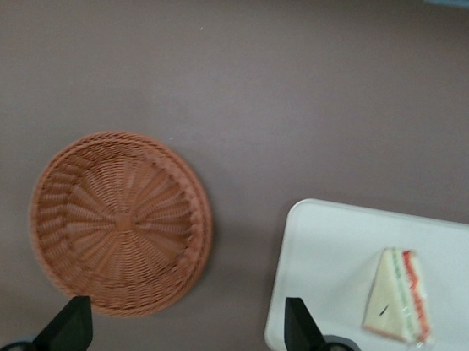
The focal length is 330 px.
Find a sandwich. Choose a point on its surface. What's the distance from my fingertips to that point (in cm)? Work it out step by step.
Where the fingertips would meet: at (190, 300), depth ≈ 16.3 cm
Sandwich: at (399, 297), depth ≈ 53.3 cm
Ahead = object depth - fingertip depth = 53.3 - 16.3 = 37.0 cm
Right of the fingertips ≈ 31.3 cm
Down from the fingertips ≈ 11.4 cm
Straight-line distance = √(ahead² + right² + down²) = √(37.0² + 31.3² + 11.4²) = 49.8 cm
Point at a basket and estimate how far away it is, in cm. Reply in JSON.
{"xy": [121, 221], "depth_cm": 55.0}
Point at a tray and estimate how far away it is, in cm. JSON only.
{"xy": [323, 268], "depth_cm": 54.1}
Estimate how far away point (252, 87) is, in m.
0.526
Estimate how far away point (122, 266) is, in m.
0.558
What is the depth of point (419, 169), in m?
0.516
